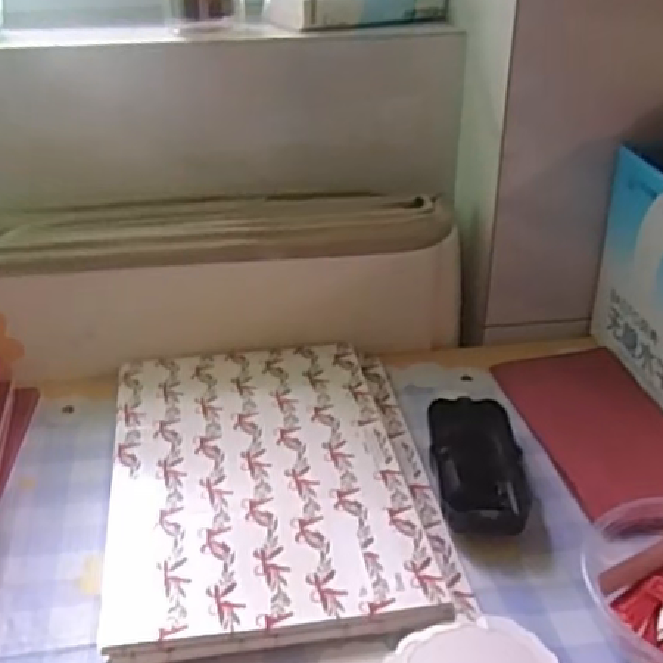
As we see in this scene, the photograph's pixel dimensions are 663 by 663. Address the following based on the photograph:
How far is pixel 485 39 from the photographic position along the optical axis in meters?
0.608

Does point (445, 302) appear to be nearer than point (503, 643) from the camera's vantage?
No

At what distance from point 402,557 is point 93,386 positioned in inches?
11.26

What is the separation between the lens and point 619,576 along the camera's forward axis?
1.420 ft

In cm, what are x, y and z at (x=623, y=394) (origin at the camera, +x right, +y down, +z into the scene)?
(21.1, 4.5, 60.8)

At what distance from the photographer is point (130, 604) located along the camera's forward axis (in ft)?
1.384

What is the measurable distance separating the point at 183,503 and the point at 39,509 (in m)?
0.094

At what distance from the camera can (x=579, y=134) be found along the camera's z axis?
24.93 inches

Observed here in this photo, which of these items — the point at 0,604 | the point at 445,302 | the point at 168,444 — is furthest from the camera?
the point at 445,302

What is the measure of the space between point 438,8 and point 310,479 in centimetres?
41.1

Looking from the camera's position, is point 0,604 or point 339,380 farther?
point 339,380

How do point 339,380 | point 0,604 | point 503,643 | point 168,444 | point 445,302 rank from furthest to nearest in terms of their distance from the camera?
point 445,302, point 339,380, point 168,444, point 0,604, point 503,643

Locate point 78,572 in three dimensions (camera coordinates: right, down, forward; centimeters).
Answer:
(-14.1, 13.4, 46.1)

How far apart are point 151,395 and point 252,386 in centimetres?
7.2

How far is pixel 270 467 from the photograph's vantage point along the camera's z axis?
0.515 metres

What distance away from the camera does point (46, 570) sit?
461mm

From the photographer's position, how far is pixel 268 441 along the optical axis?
538 mm

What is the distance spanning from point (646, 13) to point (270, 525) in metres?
0.430

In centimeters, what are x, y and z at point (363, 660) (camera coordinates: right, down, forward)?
(1.5, 16.1, 41.0)

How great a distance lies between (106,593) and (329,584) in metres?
0.116

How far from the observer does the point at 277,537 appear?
1.519 feet

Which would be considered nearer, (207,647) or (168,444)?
(207,647)

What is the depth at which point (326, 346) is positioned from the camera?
2.097ft
